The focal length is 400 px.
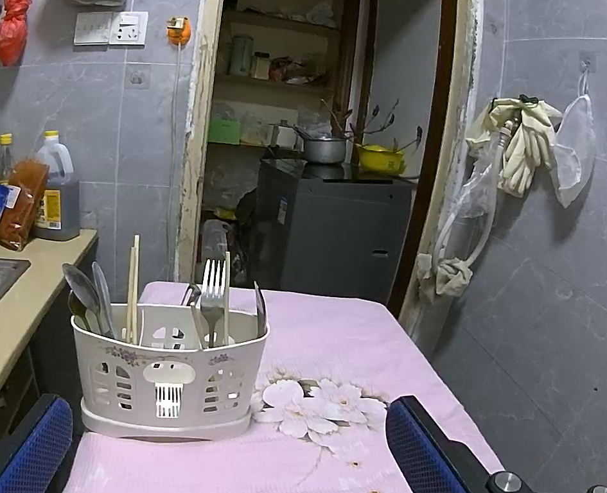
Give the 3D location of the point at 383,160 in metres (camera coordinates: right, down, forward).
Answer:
(0.332, -0.350, 1.564)

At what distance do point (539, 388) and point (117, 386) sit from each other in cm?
93.9

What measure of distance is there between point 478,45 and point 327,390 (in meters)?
1.04

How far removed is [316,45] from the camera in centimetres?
215.6

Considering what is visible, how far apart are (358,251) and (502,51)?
3.006ft

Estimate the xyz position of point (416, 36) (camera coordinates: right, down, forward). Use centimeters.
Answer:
(53.1, -92.2, 152.2)

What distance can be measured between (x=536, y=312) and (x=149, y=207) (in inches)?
39.50

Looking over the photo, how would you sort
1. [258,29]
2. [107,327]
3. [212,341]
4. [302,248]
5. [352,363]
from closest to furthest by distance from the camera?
[107,327]
[212,341]
[352,363]
[302,248]
[258,29]

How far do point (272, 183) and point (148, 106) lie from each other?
0.82 metres

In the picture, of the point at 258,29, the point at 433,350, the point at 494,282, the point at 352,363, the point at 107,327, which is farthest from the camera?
the point at 258,29

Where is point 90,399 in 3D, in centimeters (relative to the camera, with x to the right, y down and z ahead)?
(-20.8, 15.1, 33.0)

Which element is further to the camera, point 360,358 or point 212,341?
point 360,358

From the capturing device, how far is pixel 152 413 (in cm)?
33.9

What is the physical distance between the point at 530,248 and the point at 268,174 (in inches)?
43.32

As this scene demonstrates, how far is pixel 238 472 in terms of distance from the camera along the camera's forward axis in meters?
0.34

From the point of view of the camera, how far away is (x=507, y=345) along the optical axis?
955 mm

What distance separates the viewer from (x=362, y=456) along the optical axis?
38.6 centimetres

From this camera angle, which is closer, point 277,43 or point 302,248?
point 302,248

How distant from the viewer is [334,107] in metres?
2.19

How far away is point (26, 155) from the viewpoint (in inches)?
30.55

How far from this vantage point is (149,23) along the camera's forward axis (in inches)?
30.08

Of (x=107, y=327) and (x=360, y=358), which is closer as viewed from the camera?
(x=107, y=327)

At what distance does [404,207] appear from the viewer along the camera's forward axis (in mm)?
1551
